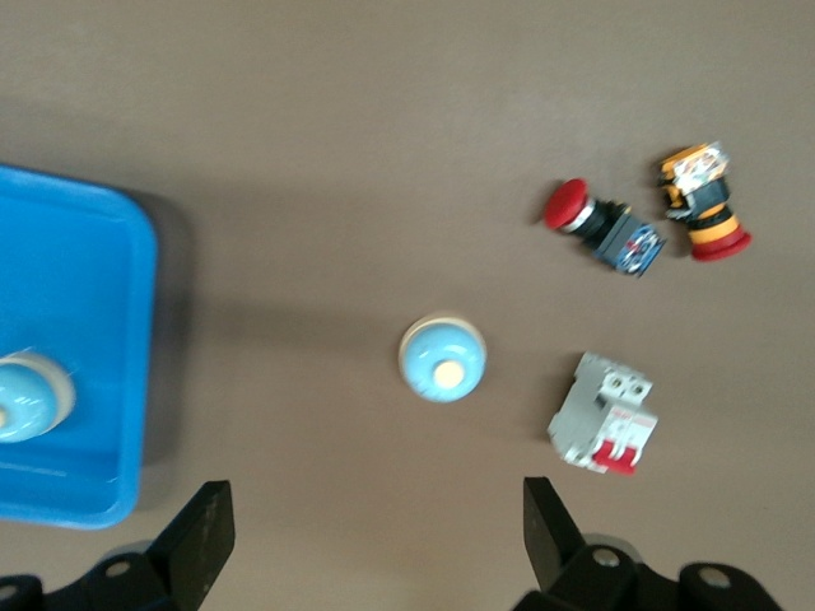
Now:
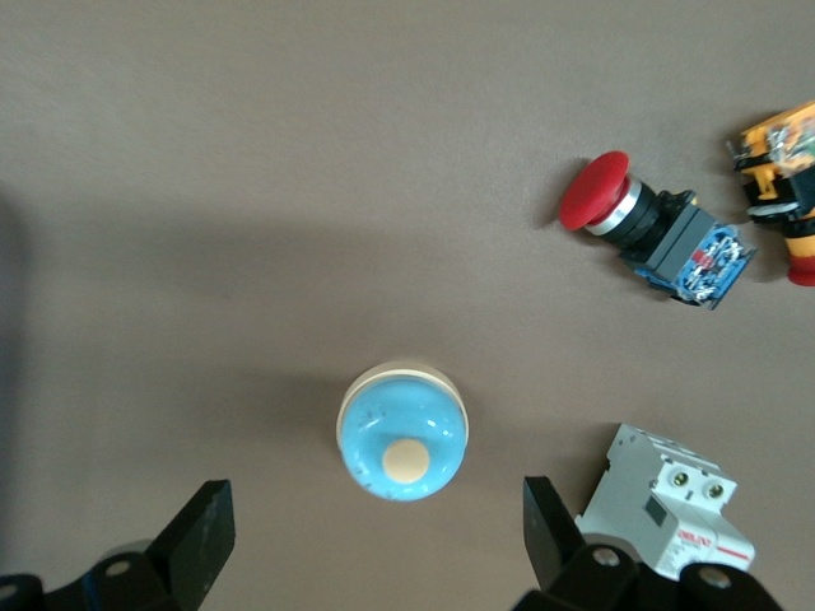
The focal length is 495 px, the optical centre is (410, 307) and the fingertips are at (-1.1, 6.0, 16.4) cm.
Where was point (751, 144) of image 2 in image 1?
[666, 171]
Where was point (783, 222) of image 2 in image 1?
[685, 221]
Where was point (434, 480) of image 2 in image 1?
[465, 387]
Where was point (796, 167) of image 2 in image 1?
[690, 188]
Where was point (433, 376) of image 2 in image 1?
[463, 322]
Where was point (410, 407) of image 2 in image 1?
[449, 343]
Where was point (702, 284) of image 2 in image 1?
[632, 262]
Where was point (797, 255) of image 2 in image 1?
[694, 242]
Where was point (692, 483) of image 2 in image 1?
[624, 385]
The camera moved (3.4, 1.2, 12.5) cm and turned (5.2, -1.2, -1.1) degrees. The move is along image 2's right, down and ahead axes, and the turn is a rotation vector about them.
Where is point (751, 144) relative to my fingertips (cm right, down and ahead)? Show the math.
In image 1: (666, 171)
Lens distortion: small
With the camera's turn undone = (666, 171) rotated by (-5.2, 1.2, 1.1) degrees = (676, 222)
Shift in y = 222 - 144 = 78 px
Pixels from centre = 222 - 307 = -85 px
Depth = (focal length × move down - pixels from centre × move ahead) / shift = (495 × 1.2 - (-85) × 12.5) / 78 = (594 - (-1062.5)) / 78 = 1656.5 / 78 = 21.2 cm
Right of the camera ≈ 14.8 cm
Down from the camera ≈ -7.1 cm
Offset = (right, down, depth) - fingertips = (14.8, -7.1, 21.2) - (-1.1, 6.0, 16.4) = (15.9, -13.1, 4.8) cm
Would the fingertips close on that exact spot? no
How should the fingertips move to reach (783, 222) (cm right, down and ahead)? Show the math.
In image 1: (685, 221)
Lens distortion: small
With the camera's turn undone = (685, 221) rotated by (-5.2, 1.2, 1.1) degrees = (697, 271)
Shift in x = 697 - 783 = -86 px
Pixels from centre = 697 - 410 = 287 px
Depth = (focal length × move right - pixels from centre × move ahead) / shift = (495 × 3.4 - 287 × 12.5) / (-86) = (1683 - 3587.5) / (-86) = -1904.5 / (-86) = 22.1 cm
Right of the camera ≈ 16.9 cm
Down from the camera ≈ -3.9 cm
Offset = (right, down, depth) - fingertips = (16.9, -3.9, 22.1) - (-1.1, 6.0, 16.4) = (18.0, -9.9, 5.7) cm
Would the fingertips close on that exact spot? no
